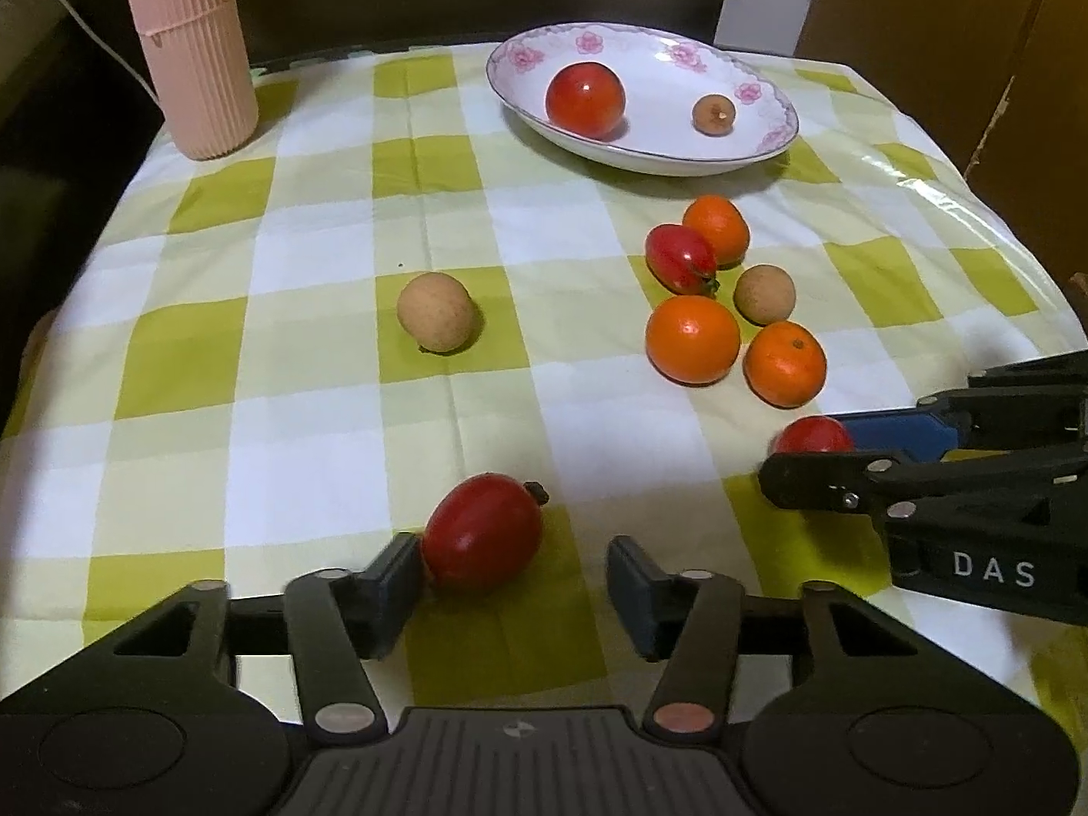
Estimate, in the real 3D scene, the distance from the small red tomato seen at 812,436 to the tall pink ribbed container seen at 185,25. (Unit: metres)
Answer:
~0.344 metres
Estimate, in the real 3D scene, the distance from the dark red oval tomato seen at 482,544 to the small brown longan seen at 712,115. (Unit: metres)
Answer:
~0.280 metres
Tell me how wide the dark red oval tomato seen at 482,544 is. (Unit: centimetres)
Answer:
~3.2 centimetres
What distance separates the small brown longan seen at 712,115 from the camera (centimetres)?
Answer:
~28.9 centimetres
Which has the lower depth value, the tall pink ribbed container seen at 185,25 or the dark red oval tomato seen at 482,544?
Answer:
the dark red oval tomato
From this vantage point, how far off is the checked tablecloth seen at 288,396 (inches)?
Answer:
~7.9 inches
